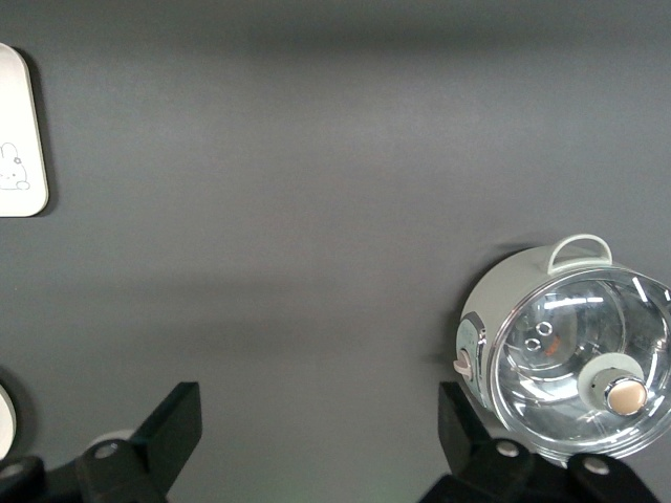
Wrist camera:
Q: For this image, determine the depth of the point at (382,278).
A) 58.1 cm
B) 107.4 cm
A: A
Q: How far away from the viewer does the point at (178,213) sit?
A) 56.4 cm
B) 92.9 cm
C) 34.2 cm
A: A
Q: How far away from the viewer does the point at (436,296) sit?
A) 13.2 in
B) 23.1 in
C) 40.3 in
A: B
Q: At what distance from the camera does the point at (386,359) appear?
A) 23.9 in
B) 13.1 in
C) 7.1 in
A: A
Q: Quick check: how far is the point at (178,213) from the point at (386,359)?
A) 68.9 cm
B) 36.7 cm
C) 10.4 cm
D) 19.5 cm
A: B
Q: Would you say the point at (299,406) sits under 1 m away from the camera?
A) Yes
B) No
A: A
